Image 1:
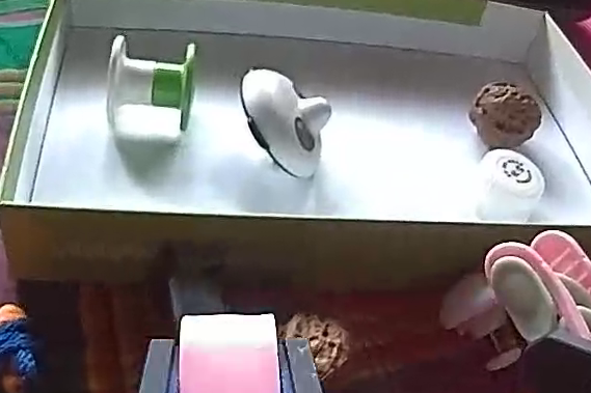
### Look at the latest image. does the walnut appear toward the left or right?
right

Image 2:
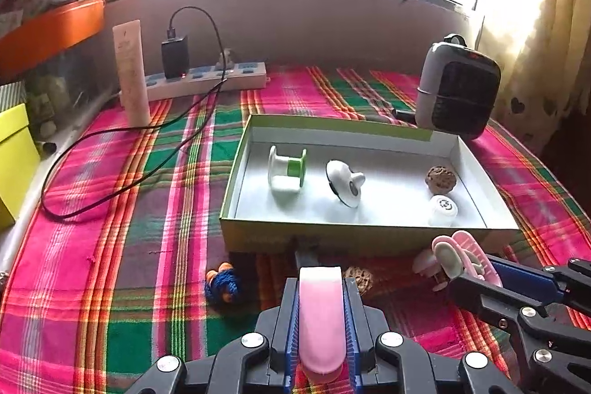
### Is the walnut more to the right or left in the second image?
right

